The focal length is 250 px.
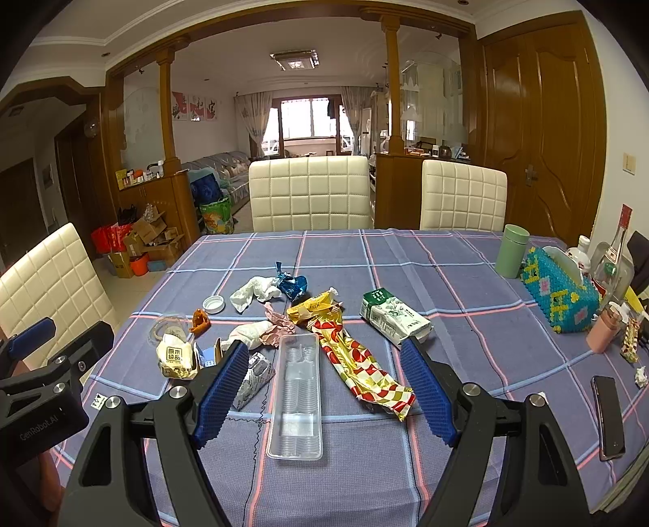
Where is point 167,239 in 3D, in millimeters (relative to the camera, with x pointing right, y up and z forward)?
(-1503, 348, 2037)

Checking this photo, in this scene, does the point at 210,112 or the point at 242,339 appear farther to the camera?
the point at 210,112

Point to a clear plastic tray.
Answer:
[298,385]

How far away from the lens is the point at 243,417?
0.24m

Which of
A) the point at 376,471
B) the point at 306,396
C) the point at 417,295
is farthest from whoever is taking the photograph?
the point at 417,295

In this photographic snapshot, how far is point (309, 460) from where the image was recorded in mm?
197

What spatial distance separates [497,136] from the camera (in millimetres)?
1387

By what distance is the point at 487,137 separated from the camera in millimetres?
1509

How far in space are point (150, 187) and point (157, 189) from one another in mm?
100

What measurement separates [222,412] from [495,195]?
105.5 cm

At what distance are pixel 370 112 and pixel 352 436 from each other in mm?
5816

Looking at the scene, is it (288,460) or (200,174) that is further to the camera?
(200,174)

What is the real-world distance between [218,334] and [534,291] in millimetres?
619

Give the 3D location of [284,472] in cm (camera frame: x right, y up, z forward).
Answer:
(-4.0, -19.5, 18.9)

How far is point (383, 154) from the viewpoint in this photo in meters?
1.81

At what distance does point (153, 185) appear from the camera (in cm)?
188.5

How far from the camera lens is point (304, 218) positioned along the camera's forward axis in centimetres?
80.3

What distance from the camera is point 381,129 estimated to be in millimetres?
4293
